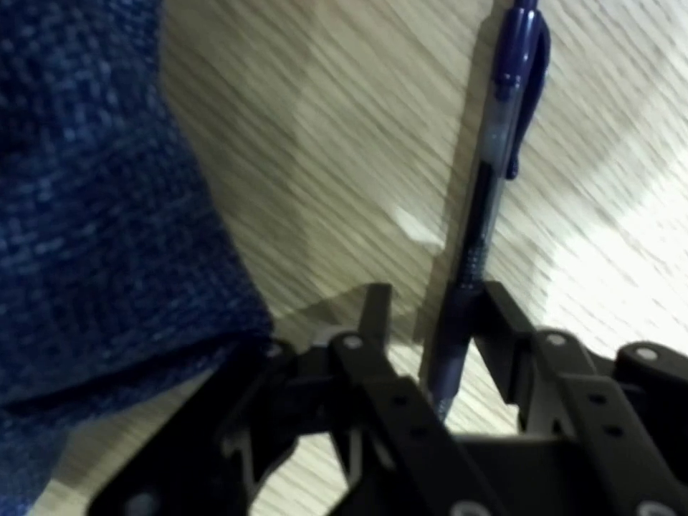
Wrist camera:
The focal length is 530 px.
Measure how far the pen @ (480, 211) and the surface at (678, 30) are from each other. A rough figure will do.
approximately 0.07 m
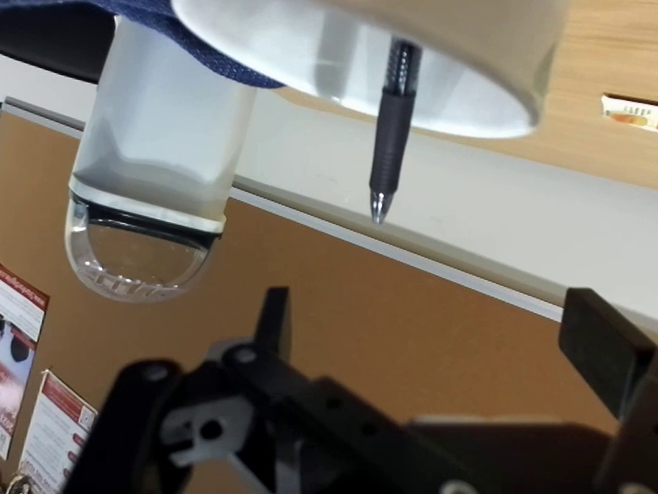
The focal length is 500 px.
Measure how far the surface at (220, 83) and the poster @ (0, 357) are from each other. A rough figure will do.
approximately 1.20 m
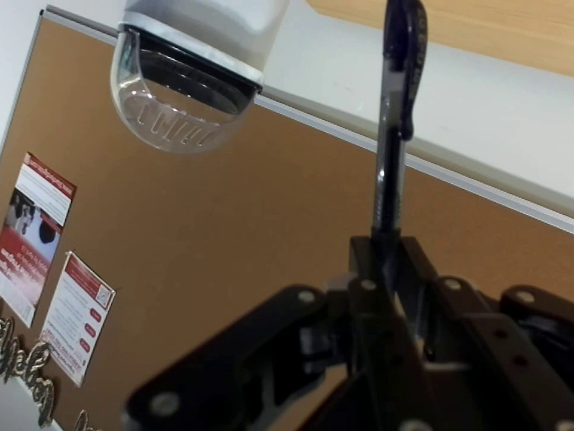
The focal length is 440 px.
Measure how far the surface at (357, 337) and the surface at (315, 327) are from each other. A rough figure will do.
approximately 0.02 m
